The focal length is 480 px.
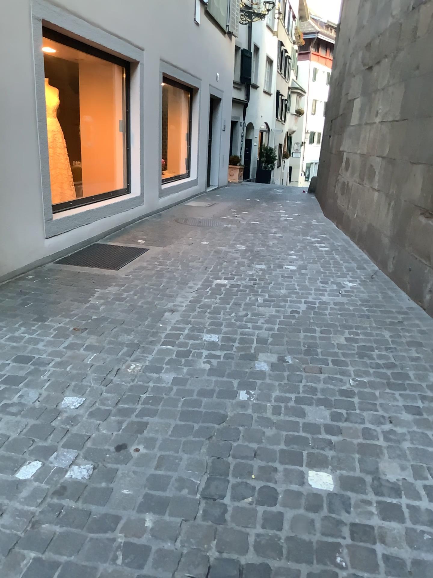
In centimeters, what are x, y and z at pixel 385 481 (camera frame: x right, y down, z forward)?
(63, 73, 177)

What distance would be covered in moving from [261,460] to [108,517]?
61cm

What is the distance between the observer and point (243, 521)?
1587mm

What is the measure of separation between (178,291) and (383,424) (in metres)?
2.12

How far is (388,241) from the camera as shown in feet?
14.7

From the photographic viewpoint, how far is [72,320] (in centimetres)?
318

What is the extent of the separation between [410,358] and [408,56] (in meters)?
3.07

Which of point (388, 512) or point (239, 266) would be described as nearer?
point (388, 512)

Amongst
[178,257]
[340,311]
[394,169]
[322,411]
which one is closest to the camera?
[322,411]

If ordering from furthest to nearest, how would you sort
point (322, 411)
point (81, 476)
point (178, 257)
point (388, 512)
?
point (178, 257) > point (322, 411) > point (81, 476) > point (388, 512)

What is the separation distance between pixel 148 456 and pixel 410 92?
392 cm

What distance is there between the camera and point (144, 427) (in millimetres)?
2107

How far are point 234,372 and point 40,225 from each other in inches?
96.5

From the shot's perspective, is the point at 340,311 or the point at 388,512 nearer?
the point at 388,512

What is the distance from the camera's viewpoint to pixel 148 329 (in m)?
3.12

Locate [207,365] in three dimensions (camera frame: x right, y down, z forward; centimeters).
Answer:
(-5, 46, 266)

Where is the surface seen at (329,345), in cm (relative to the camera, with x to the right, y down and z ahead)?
(69, 38, 290)

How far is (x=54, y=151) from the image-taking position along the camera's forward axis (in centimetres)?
433

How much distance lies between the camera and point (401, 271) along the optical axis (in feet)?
13.4

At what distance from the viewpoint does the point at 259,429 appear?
208 centimetres

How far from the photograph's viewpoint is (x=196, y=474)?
5.93 ft

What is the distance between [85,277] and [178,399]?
209 centimetres

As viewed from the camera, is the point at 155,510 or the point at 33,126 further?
the point at 33,126
